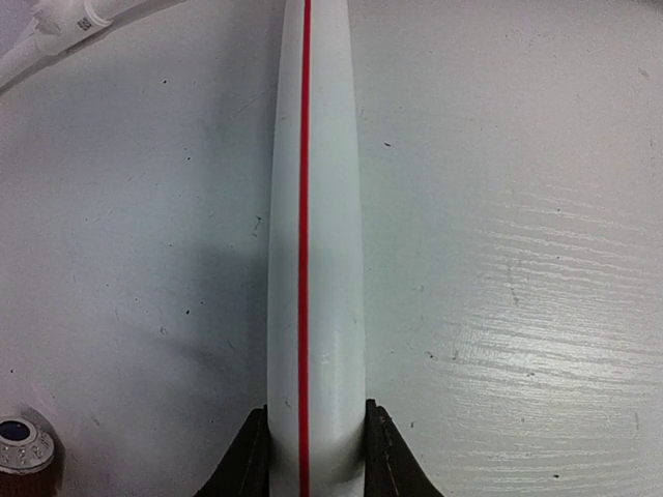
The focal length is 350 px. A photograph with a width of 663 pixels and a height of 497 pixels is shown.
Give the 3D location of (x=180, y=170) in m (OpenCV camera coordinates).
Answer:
(-0.057, -0.029, 0.132)

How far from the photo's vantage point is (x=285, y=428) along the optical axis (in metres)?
0.078

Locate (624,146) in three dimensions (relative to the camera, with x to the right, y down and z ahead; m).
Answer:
(0.115, -0.036, 0.097)

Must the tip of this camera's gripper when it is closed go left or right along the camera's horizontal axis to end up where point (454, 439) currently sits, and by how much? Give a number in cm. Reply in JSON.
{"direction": "right", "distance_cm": 3.8}

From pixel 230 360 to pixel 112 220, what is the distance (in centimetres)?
8.2

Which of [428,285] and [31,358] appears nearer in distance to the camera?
[428,285]

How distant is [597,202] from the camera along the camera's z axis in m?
0.095

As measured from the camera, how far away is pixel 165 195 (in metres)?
0.130

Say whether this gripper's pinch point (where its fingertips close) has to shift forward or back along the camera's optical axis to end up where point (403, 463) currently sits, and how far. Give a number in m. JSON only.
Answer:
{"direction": "back", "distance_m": 0.033}

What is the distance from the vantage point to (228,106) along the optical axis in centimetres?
13.6

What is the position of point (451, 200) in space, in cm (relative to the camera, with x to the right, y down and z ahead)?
(4.1, -1.3, 10.6)

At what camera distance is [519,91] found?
11.1 cm

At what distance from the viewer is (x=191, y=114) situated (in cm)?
14.0

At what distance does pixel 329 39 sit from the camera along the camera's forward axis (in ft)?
0.392

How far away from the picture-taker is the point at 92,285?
0.128m

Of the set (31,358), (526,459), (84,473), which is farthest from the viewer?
(31,358)

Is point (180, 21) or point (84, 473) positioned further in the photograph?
point (180, 21)

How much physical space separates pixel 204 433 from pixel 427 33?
175 mm

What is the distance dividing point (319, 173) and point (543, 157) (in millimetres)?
77

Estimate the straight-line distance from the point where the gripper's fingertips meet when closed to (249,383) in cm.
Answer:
2.7

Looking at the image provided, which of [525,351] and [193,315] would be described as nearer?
[525,351]

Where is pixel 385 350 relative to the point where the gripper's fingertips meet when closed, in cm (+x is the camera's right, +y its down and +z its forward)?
(1.8, -2.0, 0.5)

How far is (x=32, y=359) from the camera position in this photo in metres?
0.126

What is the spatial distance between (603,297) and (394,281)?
2.77 inches

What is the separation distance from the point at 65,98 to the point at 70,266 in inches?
4.86

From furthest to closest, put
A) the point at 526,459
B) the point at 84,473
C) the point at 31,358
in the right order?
the point at 31,358
the point at 84,473
the point at 526,459

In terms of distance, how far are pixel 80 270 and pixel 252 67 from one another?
11.8 cm
